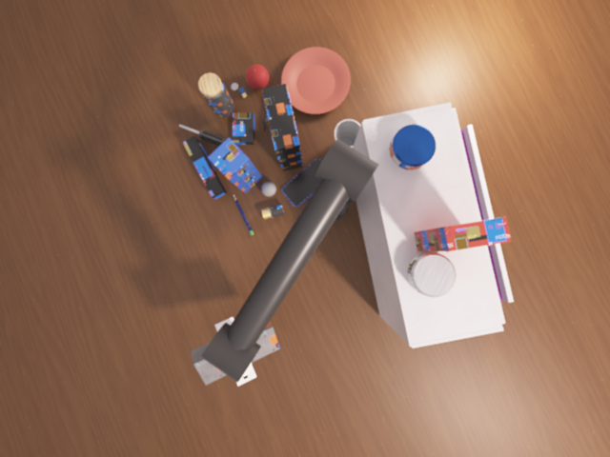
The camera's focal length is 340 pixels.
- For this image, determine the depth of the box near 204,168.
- About 98.1 cm
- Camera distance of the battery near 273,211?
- About 97.8 cm
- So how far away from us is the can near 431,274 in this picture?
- About 64.7 cm
